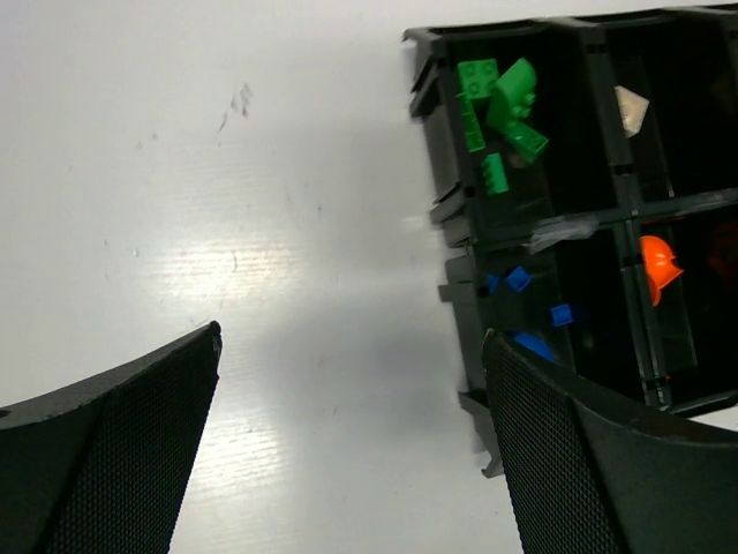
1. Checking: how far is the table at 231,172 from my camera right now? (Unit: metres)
Around 0.350 m.
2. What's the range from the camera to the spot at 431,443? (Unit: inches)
Around 14.5 in.
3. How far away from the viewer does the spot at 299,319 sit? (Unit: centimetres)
Around 35.5 cm.
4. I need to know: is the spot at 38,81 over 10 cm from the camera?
Yes.
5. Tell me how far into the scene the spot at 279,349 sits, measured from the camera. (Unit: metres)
Around 0.352 m.
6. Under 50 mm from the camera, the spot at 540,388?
No.
